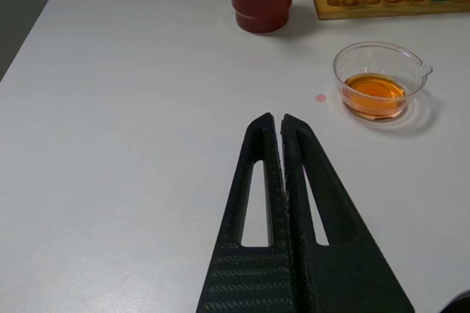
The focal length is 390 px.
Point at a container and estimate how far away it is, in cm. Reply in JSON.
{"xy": [379, 48], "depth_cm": 41.9}
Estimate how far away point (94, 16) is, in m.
0.55
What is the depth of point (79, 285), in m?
0.29
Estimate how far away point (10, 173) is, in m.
0.37
